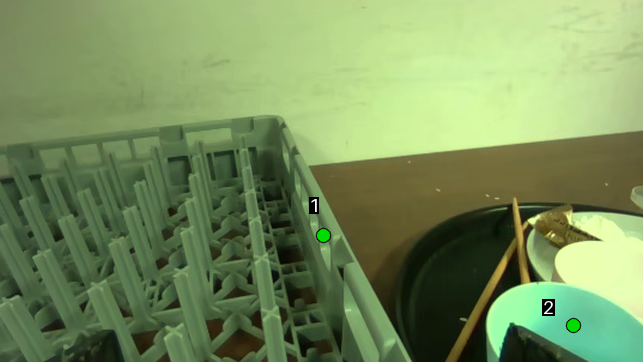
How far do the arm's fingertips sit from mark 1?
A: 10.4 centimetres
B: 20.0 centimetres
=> B
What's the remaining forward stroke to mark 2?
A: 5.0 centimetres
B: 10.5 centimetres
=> B
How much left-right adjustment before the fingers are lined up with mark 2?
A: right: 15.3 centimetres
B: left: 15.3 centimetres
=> A
